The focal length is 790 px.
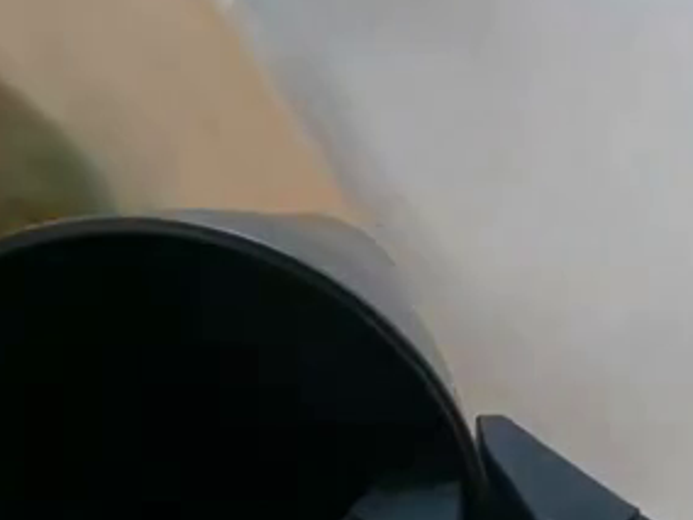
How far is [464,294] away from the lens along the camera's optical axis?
43.8 cm

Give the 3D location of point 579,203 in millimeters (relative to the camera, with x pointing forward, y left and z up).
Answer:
(433, -130, 31)

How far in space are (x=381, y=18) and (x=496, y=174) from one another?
0.123 metres

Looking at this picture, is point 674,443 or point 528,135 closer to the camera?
point 674,443

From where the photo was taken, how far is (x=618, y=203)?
428 millimetres

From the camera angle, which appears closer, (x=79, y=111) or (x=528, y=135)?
(x=79, y=111)

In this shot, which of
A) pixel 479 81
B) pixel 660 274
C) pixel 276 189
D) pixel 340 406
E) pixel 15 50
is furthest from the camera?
pixel 479 81

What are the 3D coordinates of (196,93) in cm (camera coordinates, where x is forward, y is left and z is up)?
(34.4, 6.1, 6.9)

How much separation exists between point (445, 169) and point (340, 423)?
0.324 meters

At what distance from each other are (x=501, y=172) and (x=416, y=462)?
0.378 meters

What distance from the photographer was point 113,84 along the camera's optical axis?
355mm

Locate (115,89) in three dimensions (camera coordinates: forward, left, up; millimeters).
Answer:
(355, 97, 73)

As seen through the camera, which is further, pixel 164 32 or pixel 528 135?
pixel 528 135

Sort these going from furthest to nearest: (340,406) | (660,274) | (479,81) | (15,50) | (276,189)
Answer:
(479,81) → (660,274) → (15,50) → (276,189) → (340,406)

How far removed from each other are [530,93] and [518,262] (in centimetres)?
9.9

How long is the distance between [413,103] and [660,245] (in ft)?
0.534

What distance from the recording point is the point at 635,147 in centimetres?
43.2

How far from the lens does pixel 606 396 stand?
407mm

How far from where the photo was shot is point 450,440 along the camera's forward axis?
3.48 inches

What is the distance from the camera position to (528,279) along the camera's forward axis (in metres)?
0.431

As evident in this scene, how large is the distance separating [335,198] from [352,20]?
0.713 ft

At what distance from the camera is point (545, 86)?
0.453 m

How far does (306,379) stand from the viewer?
14.8 cm
